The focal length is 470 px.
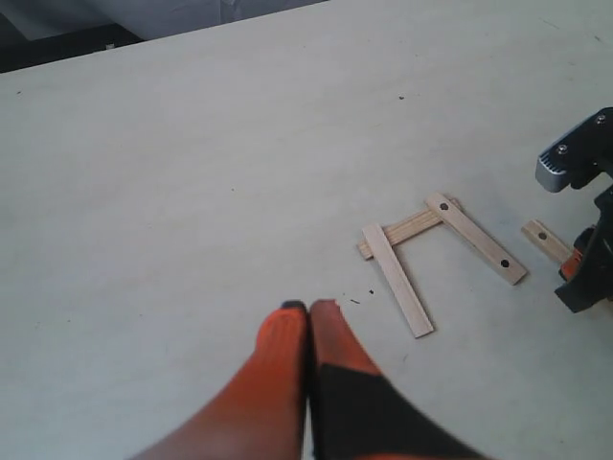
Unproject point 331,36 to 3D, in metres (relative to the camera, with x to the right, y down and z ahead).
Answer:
(0.035, -0.222, 0.611)

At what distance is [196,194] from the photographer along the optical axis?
1.632ft

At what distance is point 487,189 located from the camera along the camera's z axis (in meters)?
0.485

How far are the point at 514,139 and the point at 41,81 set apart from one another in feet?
1.854

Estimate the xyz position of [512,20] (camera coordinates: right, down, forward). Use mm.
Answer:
(267, -241, 612)

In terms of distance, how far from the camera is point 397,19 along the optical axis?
2.041 ft

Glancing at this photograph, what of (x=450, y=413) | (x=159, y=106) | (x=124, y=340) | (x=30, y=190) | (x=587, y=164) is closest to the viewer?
(x=587, y=164)

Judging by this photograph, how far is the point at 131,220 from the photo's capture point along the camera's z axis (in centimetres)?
48.4

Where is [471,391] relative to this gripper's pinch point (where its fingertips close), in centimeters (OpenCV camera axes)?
(13.4, 11.7, 26.8)

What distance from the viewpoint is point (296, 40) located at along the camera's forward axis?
2.001ft

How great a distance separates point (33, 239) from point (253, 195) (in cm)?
22.4

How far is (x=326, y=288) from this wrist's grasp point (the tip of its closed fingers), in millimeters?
322

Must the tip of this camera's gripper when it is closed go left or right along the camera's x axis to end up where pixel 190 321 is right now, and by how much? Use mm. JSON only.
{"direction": "left", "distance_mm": 106}

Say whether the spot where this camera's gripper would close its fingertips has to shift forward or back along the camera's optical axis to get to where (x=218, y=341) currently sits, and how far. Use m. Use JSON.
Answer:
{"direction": "forward", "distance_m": 0.298}

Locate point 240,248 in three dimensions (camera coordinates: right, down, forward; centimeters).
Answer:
(-6.3, 3.9, 46.3)

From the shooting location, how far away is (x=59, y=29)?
0.909m

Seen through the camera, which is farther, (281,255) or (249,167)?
(249,167)

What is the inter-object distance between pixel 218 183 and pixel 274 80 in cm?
15.8

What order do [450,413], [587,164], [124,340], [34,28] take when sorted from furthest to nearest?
1. [34,28]
2. [124,340]
3. [450,413]
4. [587,164]

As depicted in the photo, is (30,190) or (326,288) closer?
(326,288)

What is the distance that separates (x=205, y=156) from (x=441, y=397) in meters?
0.334

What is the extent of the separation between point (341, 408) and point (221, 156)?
18.40 inches

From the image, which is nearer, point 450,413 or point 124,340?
point 450,413

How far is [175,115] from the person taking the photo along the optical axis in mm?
554

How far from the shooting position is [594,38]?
0.589 m

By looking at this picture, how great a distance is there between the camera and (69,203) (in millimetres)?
498

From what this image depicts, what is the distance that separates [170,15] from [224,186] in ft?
1.358
